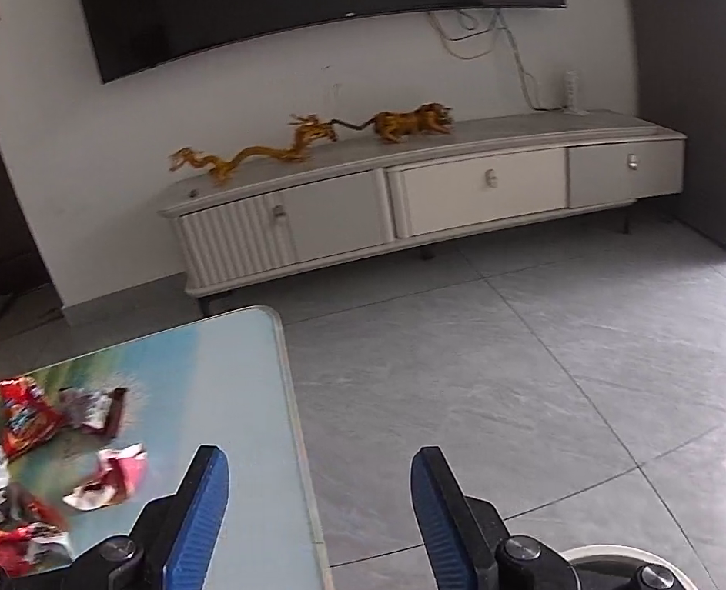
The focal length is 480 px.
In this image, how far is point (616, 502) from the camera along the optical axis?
705 millimetres

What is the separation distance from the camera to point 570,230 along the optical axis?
65.98 inches

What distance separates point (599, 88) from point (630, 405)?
1351 mm

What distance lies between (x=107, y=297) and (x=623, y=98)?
224.0 centimetres

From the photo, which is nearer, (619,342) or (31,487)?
(31,487)

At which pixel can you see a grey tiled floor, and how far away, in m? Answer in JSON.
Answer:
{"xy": [597, 341], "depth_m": 1.104}

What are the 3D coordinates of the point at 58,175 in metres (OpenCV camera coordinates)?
(-1.042, -0.447, 1.371)

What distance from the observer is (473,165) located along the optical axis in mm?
1369

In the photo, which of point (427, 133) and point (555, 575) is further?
point (427, 133)

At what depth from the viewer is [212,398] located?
396 mm

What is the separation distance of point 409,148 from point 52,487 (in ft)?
4.106

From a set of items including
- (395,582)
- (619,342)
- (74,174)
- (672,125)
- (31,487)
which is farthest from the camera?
(672,125)

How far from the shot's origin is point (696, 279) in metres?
1.276

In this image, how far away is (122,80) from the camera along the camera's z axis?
1.274 m

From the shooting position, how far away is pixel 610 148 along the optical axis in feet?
4.620

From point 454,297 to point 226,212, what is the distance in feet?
2.283

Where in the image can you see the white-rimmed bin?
(681, 580)

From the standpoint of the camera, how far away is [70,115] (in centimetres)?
128.6

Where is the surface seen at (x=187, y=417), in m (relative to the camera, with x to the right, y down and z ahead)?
(-0.149, 0.104, 0.376)
